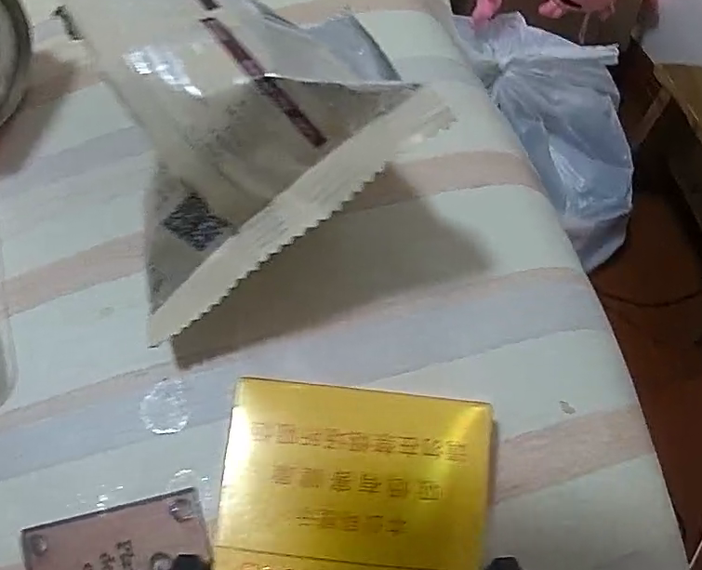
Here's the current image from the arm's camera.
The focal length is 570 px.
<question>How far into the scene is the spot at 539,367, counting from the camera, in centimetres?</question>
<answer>Close to 13.5 centimetres.</answer>
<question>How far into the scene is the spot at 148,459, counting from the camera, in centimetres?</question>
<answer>Close to 12.5 centimetres.</answer>
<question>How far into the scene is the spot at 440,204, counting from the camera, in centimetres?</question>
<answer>Close to 15.5 centimetres.</answer>
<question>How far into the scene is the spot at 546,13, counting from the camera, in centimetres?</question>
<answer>Close to 62.1 centimetres.</answer>
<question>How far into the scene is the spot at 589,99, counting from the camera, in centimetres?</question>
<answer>Close to 59.5 centimetres.</answer>
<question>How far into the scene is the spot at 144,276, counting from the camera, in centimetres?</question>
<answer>Close to 14.6 centimetres.</answer>
